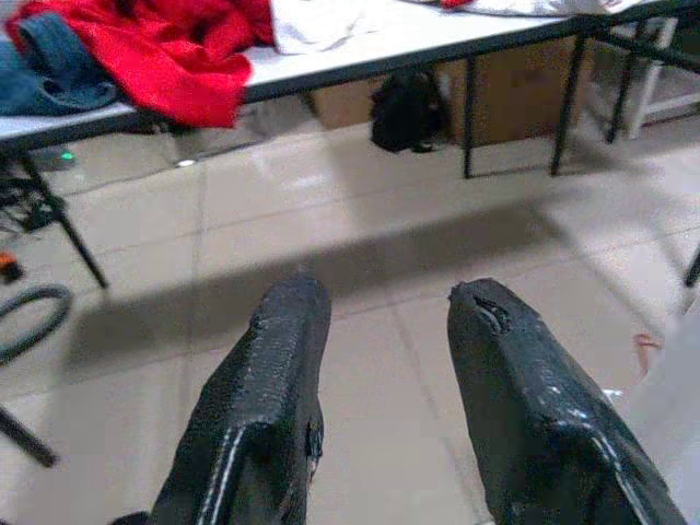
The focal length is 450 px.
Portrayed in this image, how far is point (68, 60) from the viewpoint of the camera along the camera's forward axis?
0.57 m

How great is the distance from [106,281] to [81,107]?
37.08 inches

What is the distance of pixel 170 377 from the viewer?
3.566 ft

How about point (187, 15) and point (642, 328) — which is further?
point (642, 328)

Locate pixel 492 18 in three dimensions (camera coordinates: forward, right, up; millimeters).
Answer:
(752, 236, 425)

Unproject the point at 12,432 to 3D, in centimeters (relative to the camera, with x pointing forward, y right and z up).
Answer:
(89.7, -69.6, -33.8)

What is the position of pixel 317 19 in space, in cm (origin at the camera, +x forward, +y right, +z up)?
(72.3, -6.1, 40.6)

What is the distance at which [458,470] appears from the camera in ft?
2.90

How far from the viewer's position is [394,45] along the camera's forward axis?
2.309ft

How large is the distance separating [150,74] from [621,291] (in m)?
1.22

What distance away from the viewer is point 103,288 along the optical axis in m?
1.36

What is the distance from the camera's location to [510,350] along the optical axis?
69 mm

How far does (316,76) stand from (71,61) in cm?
32.3

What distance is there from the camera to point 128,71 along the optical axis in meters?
0.58

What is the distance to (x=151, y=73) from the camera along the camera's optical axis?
23.01 inches

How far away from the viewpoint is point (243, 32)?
67.6 centimetres

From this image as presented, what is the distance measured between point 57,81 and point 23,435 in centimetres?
74.2

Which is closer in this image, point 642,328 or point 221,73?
point 221,73

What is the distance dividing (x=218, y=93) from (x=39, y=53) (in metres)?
0.23

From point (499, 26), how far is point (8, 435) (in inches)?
47.23
